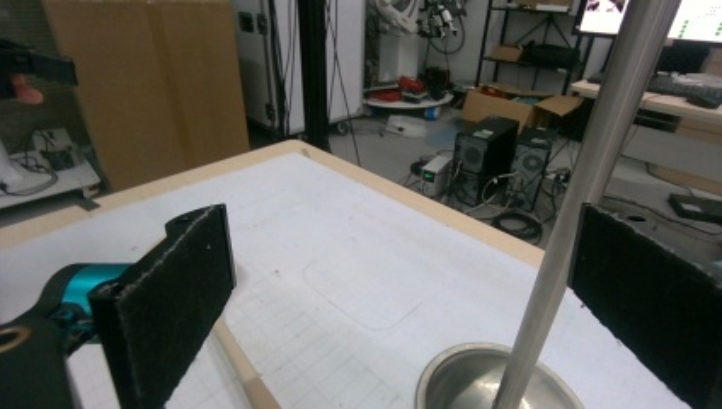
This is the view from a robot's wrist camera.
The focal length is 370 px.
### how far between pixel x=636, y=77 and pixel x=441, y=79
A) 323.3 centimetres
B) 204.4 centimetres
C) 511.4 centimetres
A) 323.3 centimetres

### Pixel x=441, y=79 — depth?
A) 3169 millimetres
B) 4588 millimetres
A) 3169 millimetres

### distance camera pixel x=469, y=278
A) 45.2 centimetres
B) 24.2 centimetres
A) 45.2 centimetres

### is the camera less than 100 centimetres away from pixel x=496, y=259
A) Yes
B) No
A) Yes

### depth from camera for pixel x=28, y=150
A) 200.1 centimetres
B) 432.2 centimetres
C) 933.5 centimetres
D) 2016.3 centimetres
A) 200.1 centimetres

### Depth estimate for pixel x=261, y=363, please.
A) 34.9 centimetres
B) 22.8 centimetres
A) 34.9 centimetres

